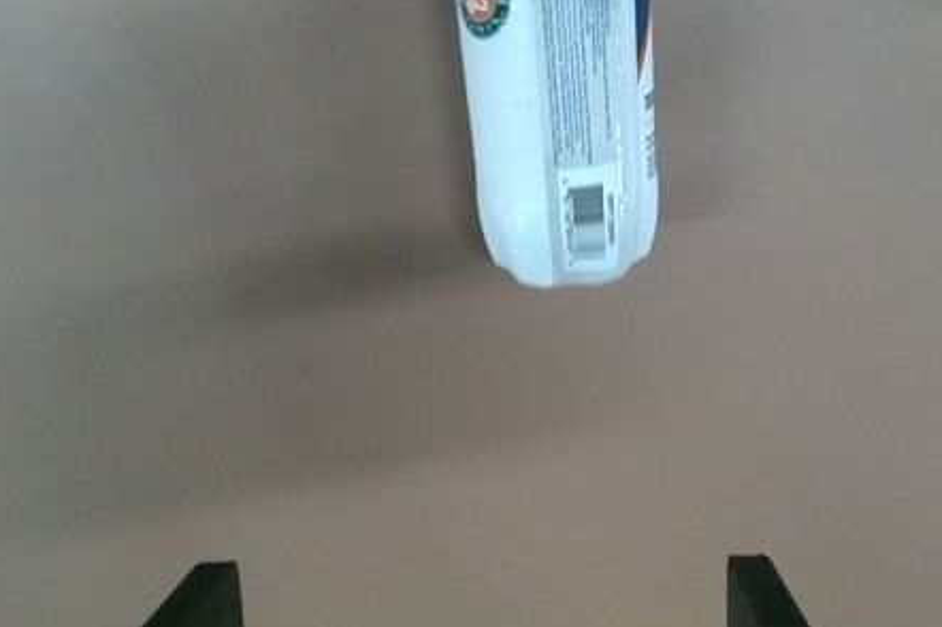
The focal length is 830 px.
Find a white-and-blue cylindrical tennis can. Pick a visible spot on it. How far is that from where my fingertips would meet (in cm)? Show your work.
Where the fingertips would meet: at (485, 570), depth ≈ 16.4 cm
White-and-blue cylindrical tennis can: at (555, 35), depth ≈ 29.0 cm
Ahead = object depth - fingertip depth = 29.0 - 16.4 = 12.6 cm
Right of the fingertips ≈ 1.6 cm
Down from the fingertips ≈ -14.2 cm
Straight-line distance = √(ahead² + right² + down²) = √(12.6² + 1.6² + (-14.2)²) = 19.1 cm
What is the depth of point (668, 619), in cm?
49.5
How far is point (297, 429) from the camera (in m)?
0.436
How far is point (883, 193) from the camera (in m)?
0.381
